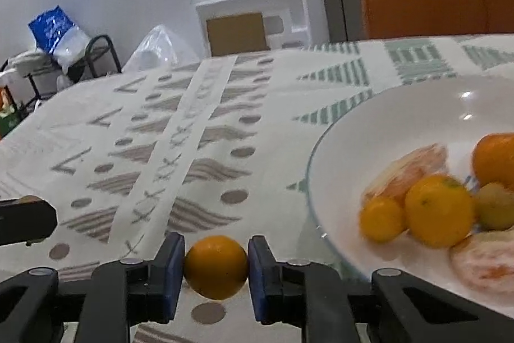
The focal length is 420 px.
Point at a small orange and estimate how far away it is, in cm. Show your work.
Location: (215, 268)
Endpoints: (215, 236), (215, 300)
Size in the image = 300 - 236 = 64 px
Physical size: about 1.9 cm
Distance from the camera = focal length * physical size / size in the image = 420 * 1.9 / 64 = 12.5 cm
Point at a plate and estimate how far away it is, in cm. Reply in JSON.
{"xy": [455, 110], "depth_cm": 26.1}
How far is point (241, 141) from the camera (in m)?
0.336
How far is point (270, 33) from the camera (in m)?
1.693
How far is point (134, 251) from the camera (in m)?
0.259
